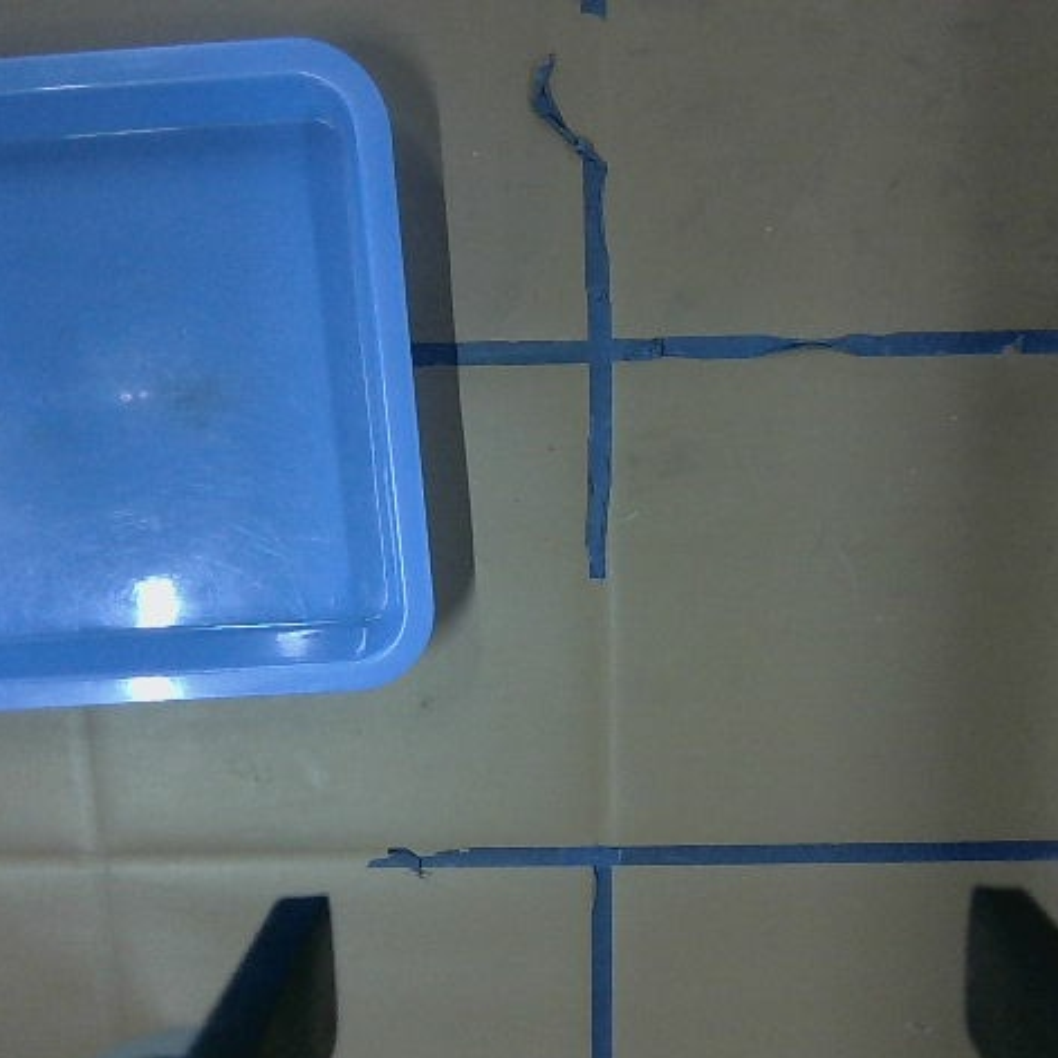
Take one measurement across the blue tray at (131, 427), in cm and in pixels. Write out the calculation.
Actual size ~ 26.3 cm
Opposite edges: (106, 54), (141, 698)
Apparent size = sqrt((141 - 106)**2 + (698 - 54)**2) = 645 px
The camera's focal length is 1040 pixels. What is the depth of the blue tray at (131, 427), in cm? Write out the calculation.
Distance from the camera = focal length * actual size / apparent size = 1040 * 26.3 / 645 = 42.4 cm
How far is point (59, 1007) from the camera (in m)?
0.525
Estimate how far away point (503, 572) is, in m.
0.474
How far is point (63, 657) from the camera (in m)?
0.471
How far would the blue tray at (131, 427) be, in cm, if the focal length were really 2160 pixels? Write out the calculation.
Distance from the camera = focal length * actual size / apparent size = 2160 * 26.3 / 645 = 88.1 cm
